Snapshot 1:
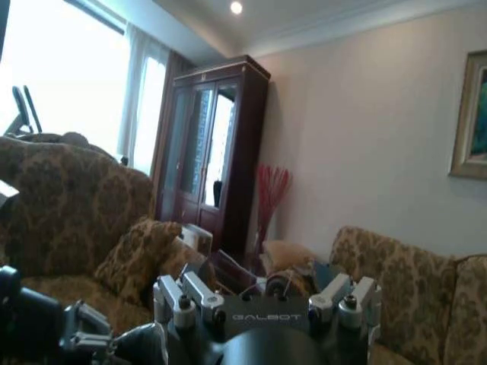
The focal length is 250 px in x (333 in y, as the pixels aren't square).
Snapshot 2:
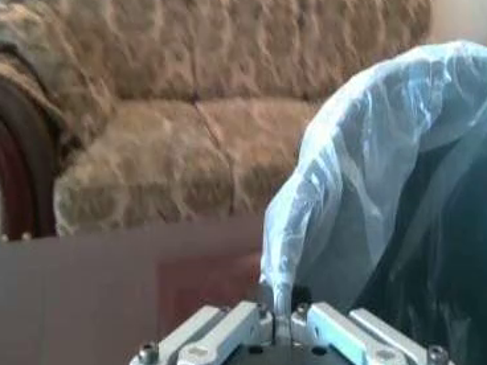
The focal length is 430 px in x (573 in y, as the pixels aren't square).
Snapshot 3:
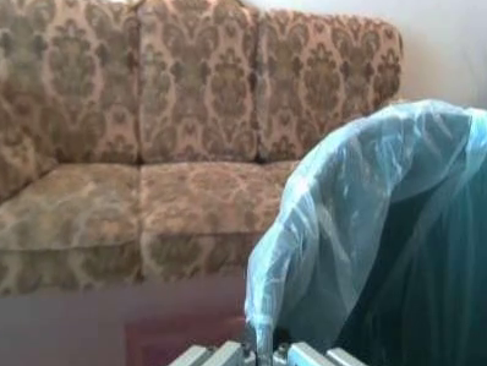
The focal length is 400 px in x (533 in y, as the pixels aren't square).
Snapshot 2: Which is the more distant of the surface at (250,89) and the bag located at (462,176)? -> surface at (250,89)
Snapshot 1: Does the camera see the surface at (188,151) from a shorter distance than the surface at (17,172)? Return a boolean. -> False
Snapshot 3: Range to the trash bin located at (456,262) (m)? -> 0.30
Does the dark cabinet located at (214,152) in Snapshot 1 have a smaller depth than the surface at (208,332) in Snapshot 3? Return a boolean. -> False
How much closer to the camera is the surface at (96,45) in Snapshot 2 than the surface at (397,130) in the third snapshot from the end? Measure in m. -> 0.28
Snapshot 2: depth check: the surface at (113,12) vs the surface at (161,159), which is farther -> surface at (113,12)
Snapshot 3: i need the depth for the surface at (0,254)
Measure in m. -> 1.10
